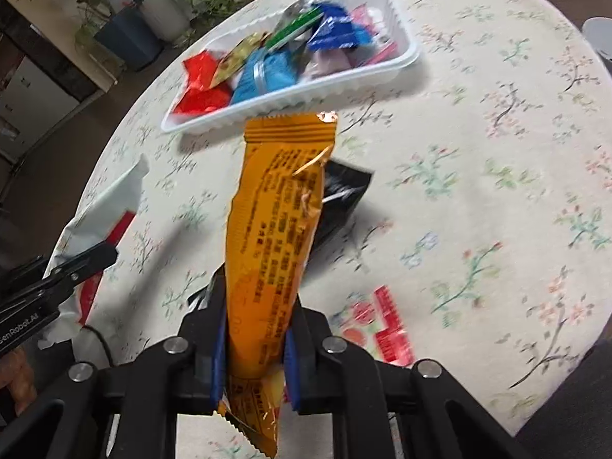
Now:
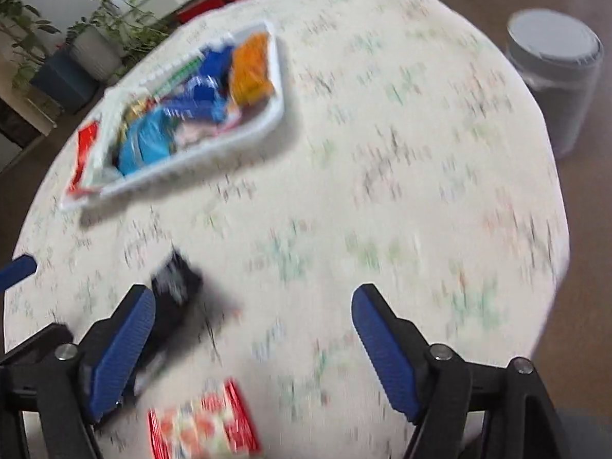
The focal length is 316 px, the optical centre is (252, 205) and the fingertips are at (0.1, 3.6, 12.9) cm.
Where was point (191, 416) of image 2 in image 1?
[337, 325]
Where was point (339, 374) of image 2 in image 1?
[490, 280]
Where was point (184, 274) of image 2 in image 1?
[341, 177]
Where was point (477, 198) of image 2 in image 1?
[581, 147]
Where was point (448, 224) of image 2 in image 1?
[562, 163]
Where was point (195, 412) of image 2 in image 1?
[344, 321]
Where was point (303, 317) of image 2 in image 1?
[452, 227]
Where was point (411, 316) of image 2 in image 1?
[543, 231]
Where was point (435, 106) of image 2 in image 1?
[542, 72]
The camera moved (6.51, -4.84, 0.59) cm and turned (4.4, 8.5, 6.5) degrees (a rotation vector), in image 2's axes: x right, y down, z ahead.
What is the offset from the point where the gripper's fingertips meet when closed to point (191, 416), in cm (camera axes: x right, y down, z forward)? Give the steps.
Match in image 1: (337, 325)
Lens distortion: too large to triangulate
Depth by eye ≈ 15.2 cm
Right of the camera ≈ -3.5 cm
Down from the camera ≈ 12.3 cm
From the fingertips = (right, down, depth) − fingertips = (-3.5, 12.3, 15.2) − (0.1, 3.6, 12.9) = (-3.6, 8.7, 2.3) cm
Is that point where the fingertips would close? no
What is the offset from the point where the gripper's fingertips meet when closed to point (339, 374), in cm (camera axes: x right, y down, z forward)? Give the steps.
Match in image 1: (490, 280)
Lens distortion: too large to triangulate
Depth by eye ≈ 13.8 cm
Right of the camera ≈ 4.4 cm
Down from the camera ≈ 8.5 cm
From the fingertips = (right, down, depth) − fingertips = (4.4, 8.5, 13.8) − (0.1, 3.6, 12.9) = (4.3, 4.9, 0.9) cm
Is that point where the fingertips would close? no
